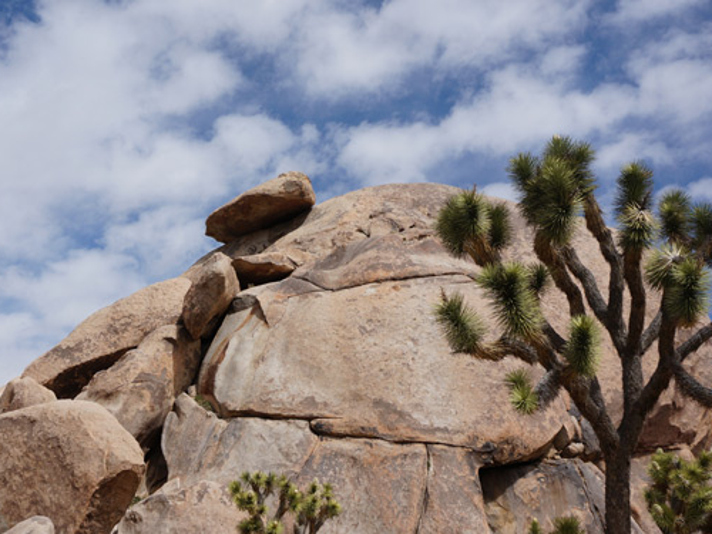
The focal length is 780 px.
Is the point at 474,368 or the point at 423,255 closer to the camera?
the point at 474,368

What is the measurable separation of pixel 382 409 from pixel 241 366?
468cm

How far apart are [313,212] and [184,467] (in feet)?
42.8

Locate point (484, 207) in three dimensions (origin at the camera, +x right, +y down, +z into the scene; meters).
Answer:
(2.47, -1.15, 15.13)

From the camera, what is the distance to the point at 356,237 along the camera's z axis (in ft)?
91.7

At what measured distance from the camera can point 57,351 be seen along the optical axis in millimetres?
26175

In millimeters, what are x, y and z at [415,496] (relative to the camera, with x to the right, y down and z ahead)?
(1356, 5292, 17896)

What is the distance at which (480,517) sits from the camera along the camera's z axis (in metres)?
18.1

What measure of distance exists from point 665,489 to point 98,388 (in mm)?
15989

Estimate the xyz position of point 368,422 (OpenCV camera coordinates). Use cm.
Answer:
(29, 388, 1934)

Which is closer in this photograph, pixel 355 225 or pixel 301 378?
pixel 301 378

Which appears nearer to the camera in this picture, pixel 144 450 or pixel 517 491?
pixel 517 491

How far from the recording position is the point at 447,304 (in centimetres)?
1378

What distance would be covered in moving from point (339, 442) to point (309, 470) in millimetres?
1070

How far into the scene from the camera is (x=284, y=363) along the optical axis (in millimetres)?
21162

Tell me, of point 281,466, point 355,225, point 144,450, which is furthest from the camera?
point 355,225

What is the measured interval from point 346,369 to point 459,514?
4.79 metres

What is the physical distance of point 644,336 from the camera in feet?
47.8

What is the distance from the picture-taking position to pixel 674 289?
1300 cm

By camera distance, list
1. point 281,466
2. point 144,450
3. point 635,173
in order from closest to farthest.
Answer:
point 635,173 → point 281,466 → point 144,450

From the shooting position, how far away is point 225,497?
18.1m

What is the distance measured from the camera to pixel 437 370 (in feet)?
66.3

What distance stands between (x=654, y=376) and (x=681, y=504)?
238 inches
